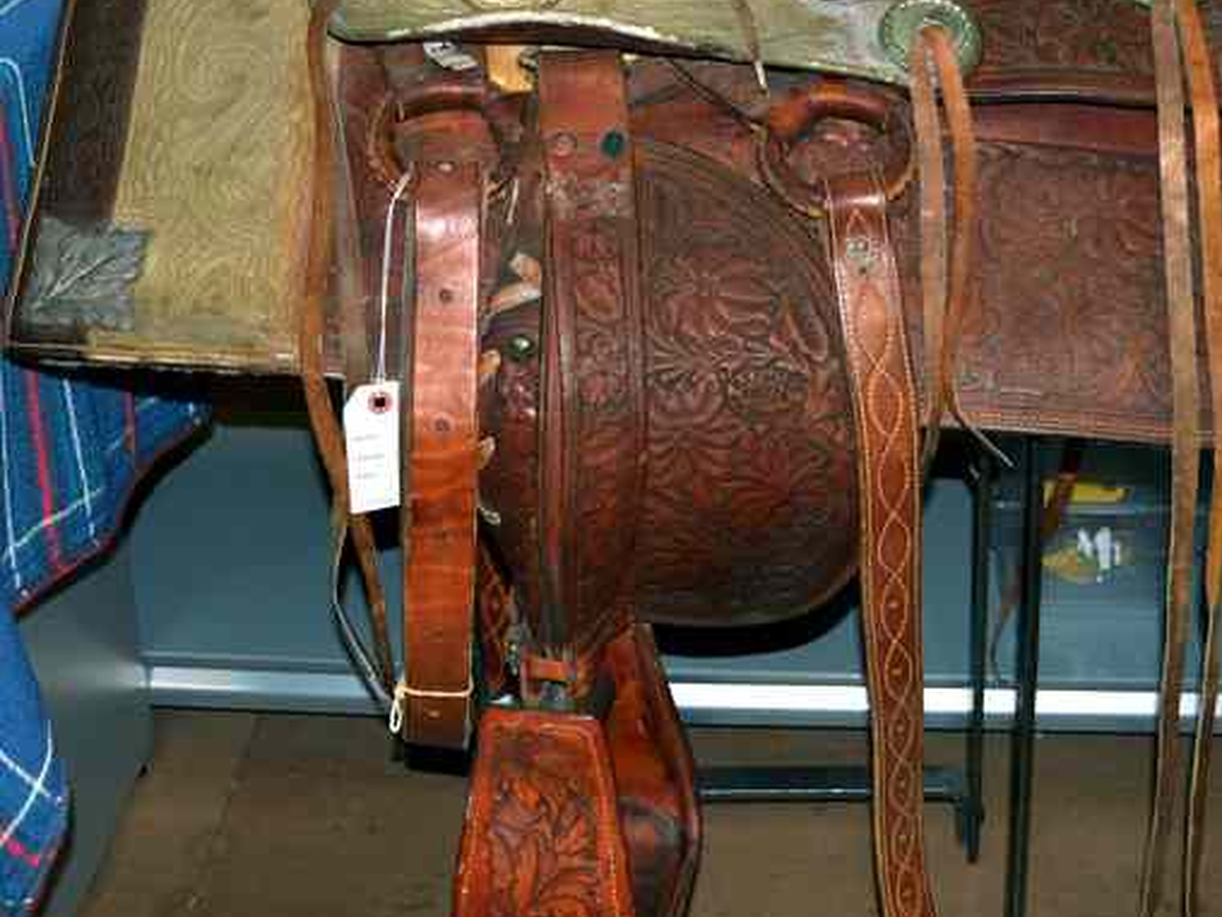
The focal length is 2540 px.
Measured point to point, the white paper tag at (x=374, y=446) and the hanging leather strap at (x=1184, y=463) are 0.44 m apart.
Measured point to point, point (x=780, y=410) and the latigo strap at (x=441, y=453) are 0.18 m apart.
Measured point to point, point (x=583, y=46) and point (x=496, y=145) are 0.07 m apart.
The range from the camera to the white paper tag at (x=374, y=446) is 1.38 m.
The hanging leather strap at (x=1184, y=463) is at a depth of 1.37 m.
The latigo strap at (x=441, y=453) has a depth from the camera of 1.33 m.
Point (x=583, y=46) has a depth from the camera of 1.37 m.
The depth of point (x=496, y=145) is 1.38 m.
